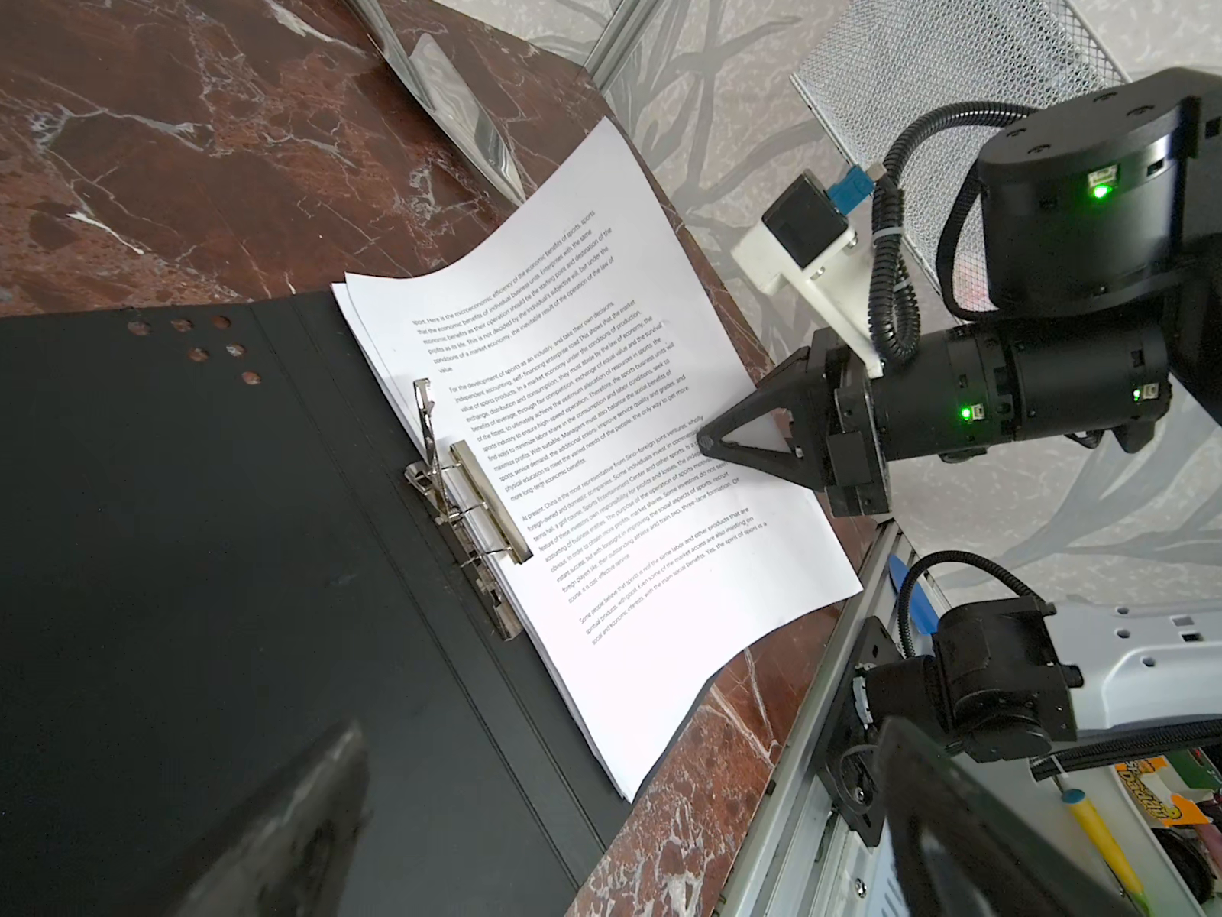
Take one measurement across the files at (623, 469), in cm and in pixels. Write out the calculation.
True size ≈ 31.3 cm
Endpoints: (488, 238), (733, 658)
Size in pixels = √((733 − 488)² + (658 − 238)²) = 486 px
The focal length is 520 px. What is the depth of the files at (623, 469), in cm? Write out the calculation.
Distance = focal length × true size ÷ size in pixels = 520 × 31.3 ÷ 486 = 33.5 cm
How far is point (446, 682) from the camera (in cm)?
23.6
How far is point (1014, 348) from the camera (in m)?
0.223
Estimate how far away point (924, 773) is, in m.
0.080
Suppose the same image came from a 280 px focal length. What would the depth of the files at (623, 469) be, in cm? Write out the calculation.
Distance = focal length × true size ÷ size in pixels = 280 × 31.3 ÷ 486 = 18.0 cm
